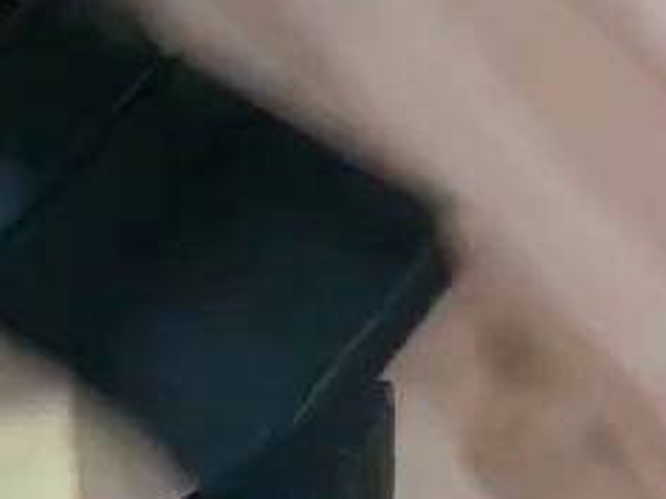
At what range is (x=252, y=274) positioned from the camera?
0.318 metres

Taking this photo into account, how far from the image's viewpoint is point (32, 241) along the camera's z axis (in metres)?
0.288

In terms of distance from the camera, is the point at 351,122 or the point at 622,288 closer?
the point at 622,288

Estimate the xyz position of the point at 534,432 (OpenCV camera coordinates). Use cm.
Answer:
(6.3, 5.8, 28.1)

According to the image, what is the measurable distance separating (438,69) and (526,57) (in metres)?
0.032

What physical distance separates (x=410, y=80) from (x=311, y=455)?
26.7 cm

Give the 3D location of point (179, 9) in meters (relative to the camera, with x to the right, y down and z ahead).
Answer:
(-0.056, -0.091, 0.367)

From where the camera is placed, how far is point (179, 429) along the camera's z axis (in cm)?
30.3

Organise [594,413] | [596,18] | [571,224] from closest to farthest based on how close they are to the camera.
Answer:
1. [594,413]
2. [571,224]
3. [596,18]

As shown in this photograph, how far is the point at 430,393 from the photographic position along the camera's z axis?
293mm

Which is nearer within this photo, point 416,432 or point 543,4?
point 416,432

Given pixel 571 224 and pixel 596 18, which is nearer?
pixel 571 224

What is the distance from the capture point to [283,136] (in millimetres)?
336

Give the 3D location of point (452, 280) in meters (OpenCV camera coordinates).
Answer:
(0.040, 0.010, 0.301)

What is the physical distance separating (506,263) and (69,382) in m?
0.147

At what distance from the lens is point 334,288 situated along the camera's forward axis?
0.311 meters

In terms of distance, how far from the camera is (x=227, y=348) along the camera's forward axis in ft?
1.019

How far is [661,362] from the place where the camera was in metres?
0.281

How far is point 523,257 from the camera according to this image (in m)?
0.304

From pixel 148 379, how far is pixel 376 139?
0.111 meters

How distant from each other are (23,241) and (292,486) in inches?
8.82

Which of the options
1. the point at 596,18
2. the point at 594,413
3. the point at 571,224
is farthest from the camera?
the point at 596,18

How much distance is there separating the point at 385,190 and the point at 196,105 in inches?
2.97
